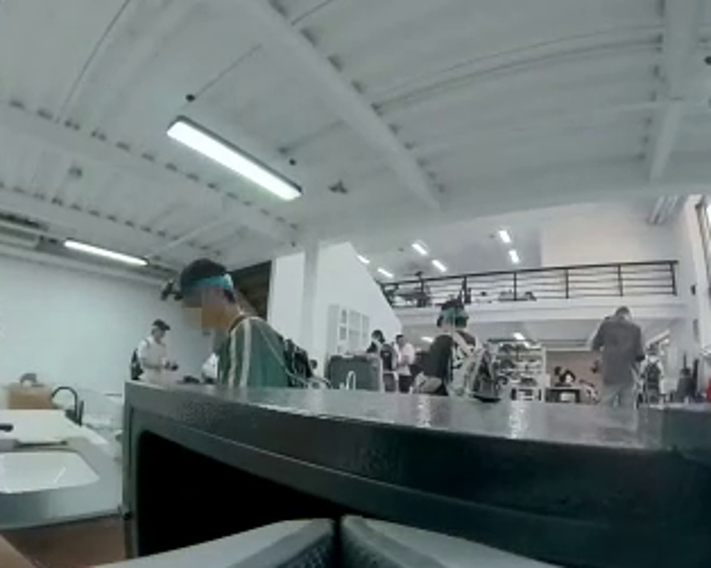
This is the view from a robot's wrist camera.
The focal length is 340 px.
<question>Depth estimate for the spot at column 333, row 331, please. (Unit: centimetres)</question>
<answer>468.9 cm.</answer>
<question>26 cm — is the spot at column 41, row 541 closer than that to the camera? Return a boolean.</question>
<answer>False</answer>
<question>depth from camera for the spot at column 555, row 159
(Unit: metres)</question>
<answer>3.045 m.</answer>
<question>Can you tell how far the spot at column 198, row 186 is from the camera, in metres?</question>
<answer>3.495 m.</answer>
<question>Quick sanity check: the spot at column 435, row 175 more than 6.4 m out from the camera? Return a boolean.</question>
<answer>False</answer>
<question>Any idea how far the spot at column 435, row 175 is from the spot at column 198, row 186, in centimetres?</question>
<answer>249.8 cm.</answer>
